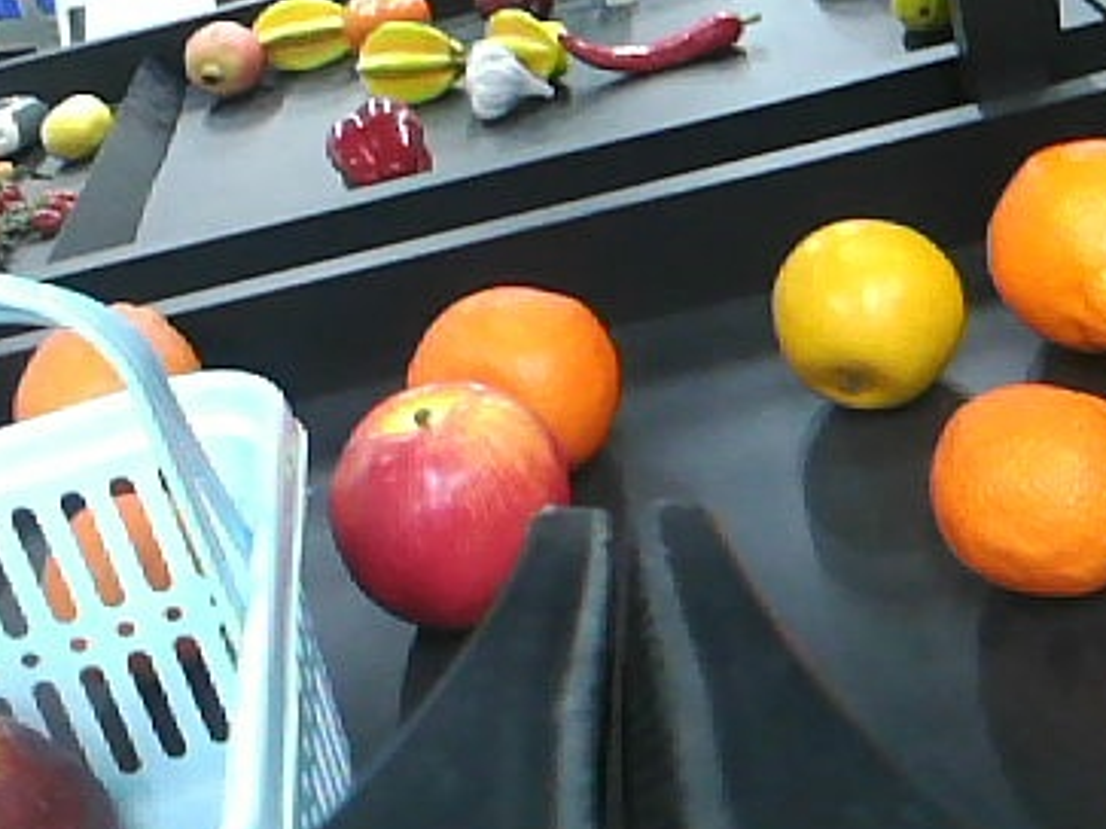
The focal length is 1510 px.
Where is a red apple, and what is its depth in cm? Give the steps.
Position in the image: (443, 473)
Edges: (365, 594), (510, 398)
Size in pixels = √((510 − 365)² + (594 − 398)²) = 244 px
Actual size ≈ 9.3 cm
Distance = focal length × actual size ÷ size in pixels = 1510 × 9.3 ÷ 244 = 57.6 cm
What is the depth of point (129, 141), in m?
1.37
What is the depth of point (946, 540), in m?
0.54
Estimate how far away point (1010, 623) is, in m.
0.53
